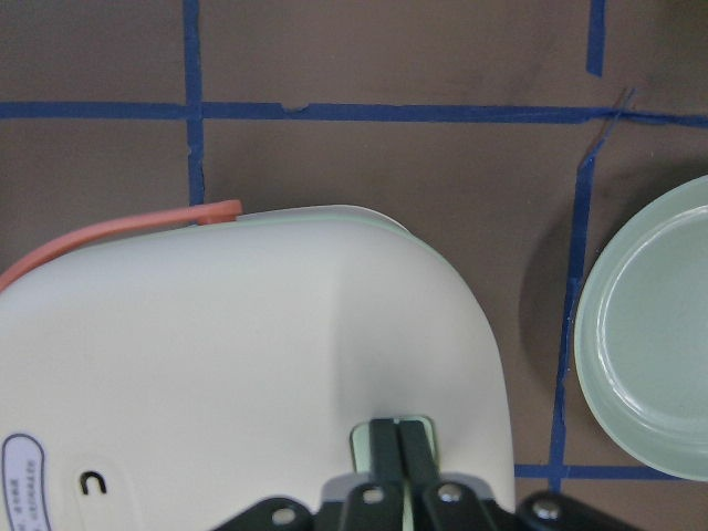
Question: What's the horizontal offset of the button at pixel (363, 445) from the tool tip in this view?
Answer: left: 1.0 centimeters

